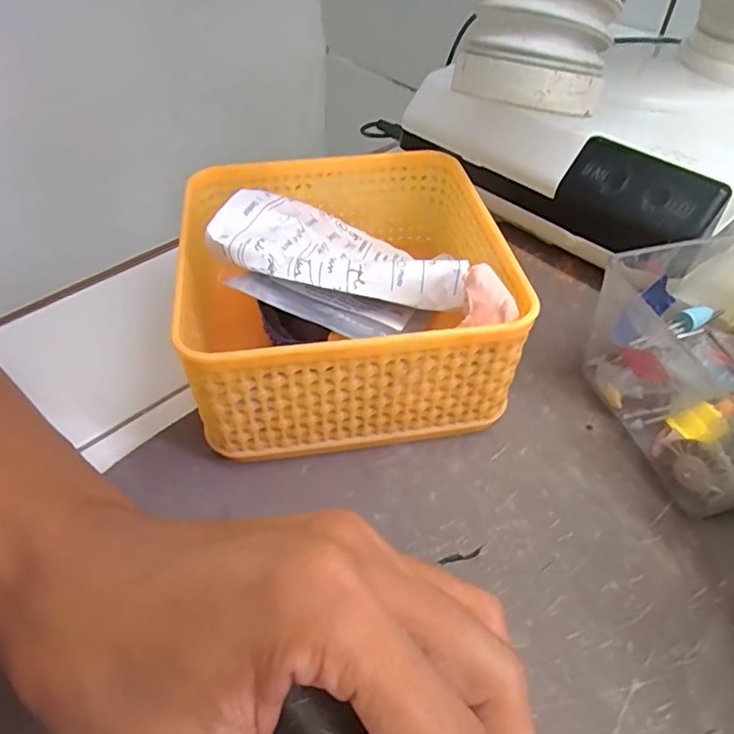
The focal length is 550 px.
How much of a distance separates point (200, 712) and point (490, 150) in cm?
29.4

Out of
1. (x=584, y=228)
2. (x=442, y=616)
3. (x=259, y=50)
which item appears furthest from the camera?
(x=259, y=50)

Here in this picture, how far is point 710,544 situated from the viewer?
0.667ft

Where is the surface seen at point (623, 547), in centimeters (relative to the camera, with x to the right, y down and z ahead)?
(9.6, 6.7, 20.4)

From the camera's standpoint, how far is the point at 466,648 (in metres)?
0.131

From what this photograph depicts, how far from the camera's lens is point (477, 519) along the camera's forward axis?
0.689ft

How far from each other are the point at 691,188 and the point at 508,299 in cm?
13.7

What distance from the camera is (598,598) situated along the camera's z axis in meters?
0.191

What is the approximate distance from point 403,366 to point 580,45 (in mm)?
142

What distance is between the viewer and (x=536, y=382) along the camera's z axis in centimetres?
25.8

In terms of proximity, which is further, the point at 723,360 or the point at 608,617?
the point at 723,360

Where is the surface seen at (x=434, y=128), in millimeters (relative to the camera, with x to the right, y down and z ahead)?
(42, -148, 338)

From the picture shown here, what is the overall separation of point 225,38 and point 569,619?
1.755ft

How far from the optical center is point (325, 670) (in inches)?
4.40

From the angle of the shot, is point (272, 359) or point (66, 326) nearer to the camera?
point (272, 359)

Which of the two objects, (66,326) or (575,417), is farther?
(66,326)

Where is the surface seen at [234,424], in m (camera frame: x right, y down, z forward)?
(-0.049, 0.021, 0.204)

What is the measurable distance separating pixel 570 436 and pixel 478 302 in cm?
8.5

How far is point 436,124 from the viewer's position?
33.7cm

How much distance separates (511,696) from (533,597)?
0.222ft

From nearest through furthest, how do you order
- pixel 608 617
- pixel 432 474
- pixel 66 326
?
pixel 608 617 < pixel 432 474 < pixel 66 326

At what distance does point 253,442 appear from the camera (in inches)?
8.39

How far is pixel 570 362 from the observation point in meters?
0.264
